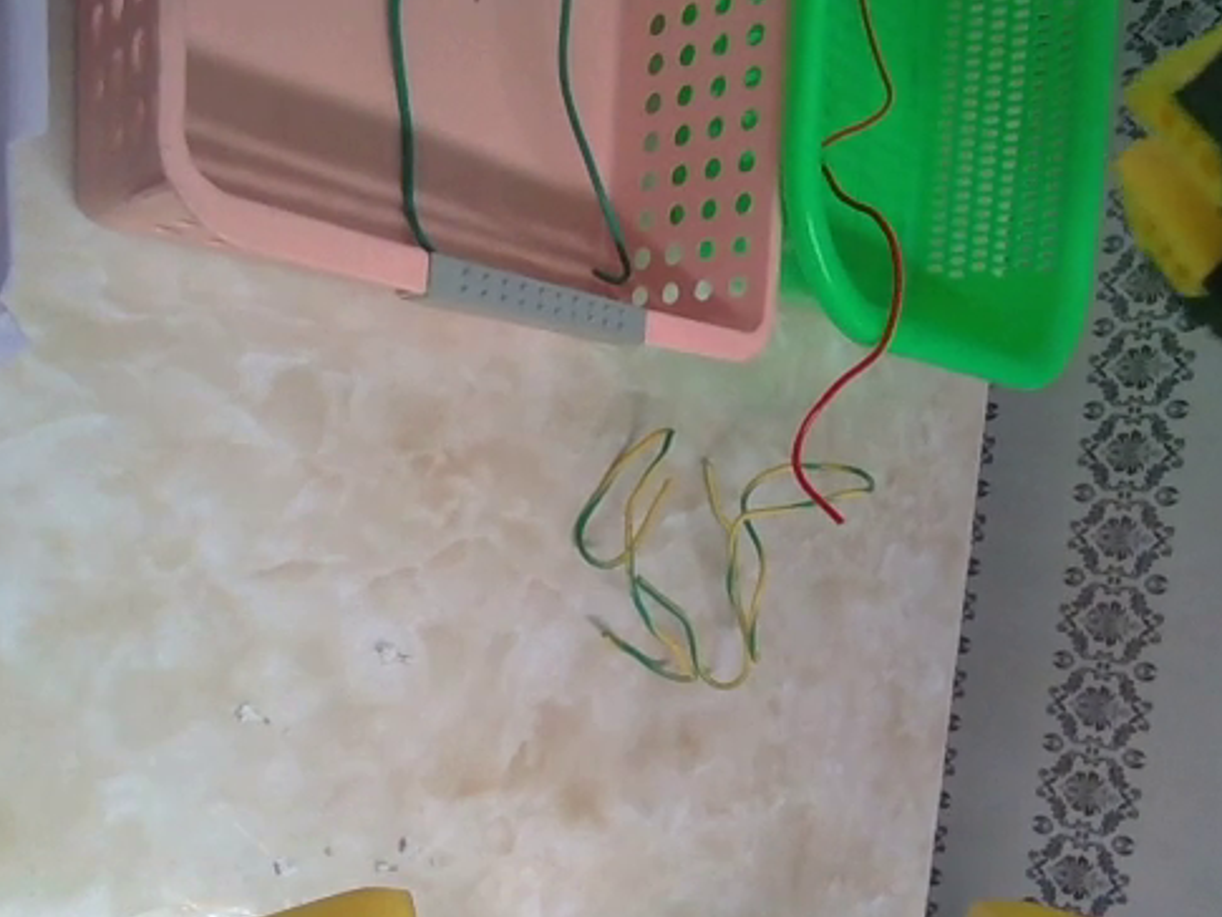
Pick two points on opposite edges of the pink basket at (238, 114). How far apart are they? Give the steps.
True span ≈ 21.5 cm
Edge pixels: (79, 165), (777, 165)
Span in the image = 777 − 79 = 698 px
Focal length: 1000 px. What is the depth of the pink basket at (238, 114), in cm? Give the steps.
Distance from the camera = focal length × true span / span in the image = 1000 × 21.5 / 698 = 30.8 cm
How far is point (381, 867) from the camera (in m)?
0.352
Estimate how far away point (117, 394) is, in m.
0.273
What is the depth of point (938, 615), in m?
0.647
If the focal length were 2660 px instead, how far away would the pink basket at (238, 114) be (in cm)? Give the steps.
Distance from the camera = focal length × true span / span in the image = 2660 × 21.5 / 698 = 81.9 cm
